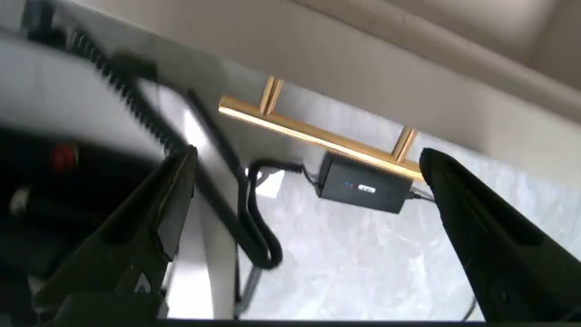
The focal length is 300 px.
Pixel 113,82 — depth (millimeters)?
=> I'd say 327 mm.
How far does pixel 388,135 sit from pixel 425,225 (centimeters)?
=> Somewhere around 24.6 cm.
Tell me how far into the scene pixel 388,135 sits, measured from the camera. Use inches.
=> 25.2 in, roughly.
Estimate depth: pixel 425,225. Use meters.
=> I'd say 0.705 m.
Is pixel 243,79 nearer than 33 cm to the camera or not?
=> no
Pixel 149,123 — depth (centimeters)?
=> 33.3 cm.
